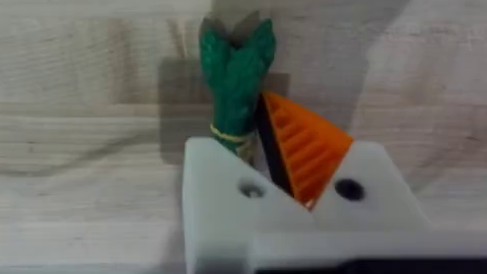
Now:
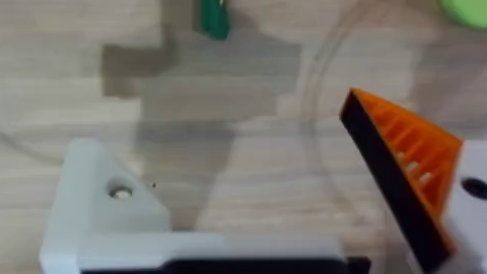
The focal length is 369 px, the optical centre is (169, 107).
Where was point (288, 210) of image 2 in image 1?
out of view
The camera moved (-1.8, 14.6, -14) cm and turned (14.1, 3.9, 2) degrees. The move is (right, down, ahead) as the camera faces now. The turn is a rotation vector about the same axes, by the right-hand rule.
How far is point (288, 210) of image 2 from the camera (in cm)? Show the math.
Same point in image 1: out of view, so can't triangulate
Estimated depth ≈ 39.3 cm
